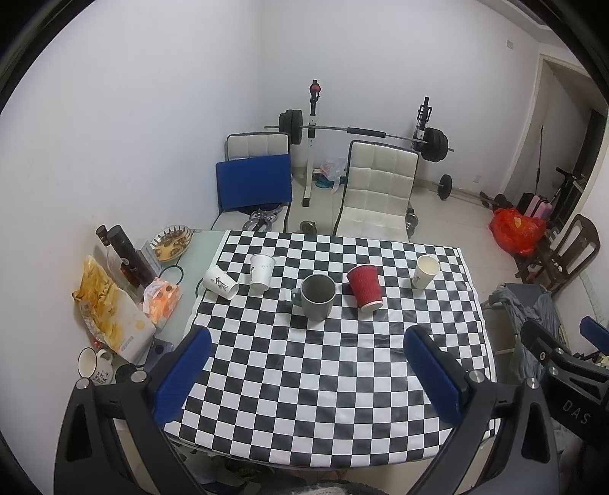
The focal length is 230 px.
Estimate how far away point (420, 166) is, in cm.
220.3
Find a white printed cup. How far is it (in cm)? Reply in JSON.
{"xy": [261, 263], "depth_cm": 62.3}
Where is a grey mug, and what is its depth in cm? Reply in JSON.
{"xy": [318, 308], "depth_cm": 52.5}
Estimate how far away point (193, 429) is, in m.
0.38
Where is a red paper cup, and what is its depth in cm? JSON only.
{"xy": [362, 279], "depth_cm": 58.3}
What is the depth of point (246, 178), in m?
1.26
